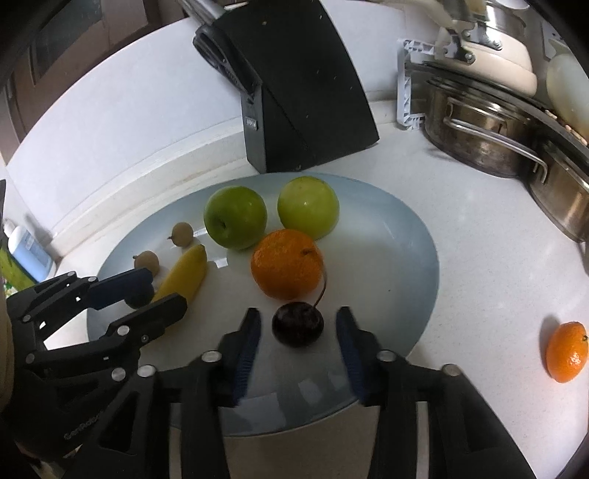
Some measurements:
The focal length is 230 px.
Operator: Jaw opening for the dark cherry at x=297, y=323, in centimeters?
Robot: 2.8 cm
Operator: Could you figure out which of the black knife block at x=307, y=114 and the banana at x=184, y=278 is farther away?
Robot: the black knife block
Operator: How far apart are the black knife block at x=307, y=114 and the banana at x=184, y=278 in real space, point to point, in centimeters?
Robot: 20.2 cm
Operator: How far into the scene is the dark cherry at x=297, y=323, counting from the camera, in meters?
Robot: 0.116 m
